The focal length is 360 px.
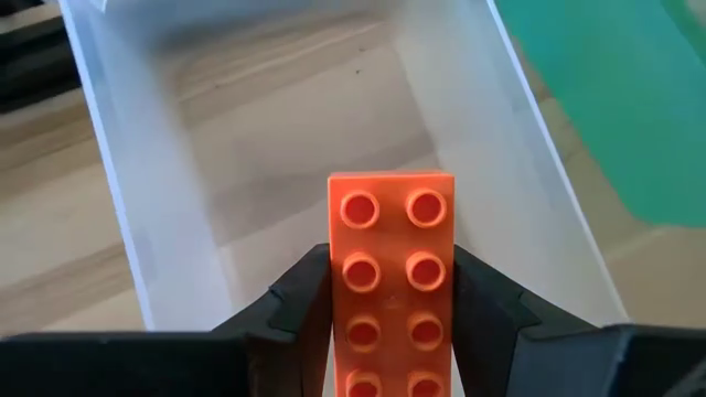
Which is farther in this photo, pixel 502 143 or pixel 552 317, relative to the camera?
pixel 502 143

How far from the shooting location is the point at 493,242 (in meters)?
0.170

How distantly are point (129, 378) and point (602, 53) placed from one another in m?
0.187

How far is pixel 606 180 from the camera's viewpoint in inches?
7.20

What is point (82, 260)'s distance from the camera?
15.1cm

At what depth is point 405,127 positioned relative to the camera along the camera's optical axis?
17.6cm

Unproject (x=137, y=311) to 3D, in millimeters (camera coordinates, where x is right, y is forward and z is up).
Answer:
(-92, 150, -46)

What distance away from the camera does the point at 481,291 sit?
7.5 cm

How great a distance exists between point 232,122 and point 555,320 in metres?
0.151

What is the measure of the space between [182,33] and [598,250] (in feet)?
0.735

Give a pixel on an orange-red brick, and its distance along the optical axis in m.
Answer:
(393, 275), 0.088 m

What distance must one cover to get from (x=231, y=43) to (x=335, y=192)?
0.413 ft

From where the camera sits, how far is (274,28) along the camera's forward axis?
0.174 metres

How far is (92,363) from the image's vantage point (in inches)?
1.37

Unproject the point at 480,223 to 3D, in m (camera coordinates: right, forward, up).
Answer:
(0.060, 0.171, -0.010)

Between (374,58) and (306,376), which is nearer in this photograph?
(306,376)

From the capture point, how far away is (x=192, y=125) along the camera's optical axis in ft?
0.542

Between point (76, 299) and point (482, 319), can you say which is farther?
point (76, 299)
